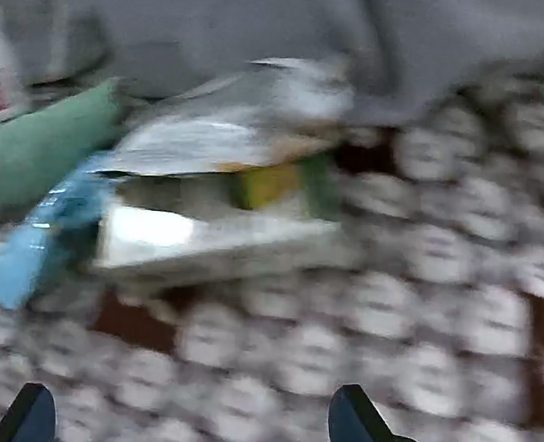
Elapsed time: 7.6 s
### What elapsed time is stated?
7.6 s

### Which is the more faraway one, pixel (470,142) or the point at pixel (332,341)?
Pixel (470,142).

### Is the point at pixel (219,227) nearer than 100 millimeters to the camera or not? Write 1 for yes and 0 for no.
0

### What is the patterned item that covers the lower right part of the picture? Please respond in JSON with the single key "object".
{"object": "patterned cloth"}

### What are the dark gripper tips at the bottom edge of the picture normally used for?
Grasping and holding objects.

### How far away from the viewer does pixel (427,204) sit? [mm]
201 millimeters.

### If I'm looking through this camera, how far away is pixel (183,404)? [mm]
175 millimeters.

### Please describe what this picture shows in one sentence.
The blurry picture shows a shiny silver and white item, with blue and green items to its left, on a patterned cloth in white, grey and brown, with plain grey fabric behind and two dark gripper tips at the bottom edge.

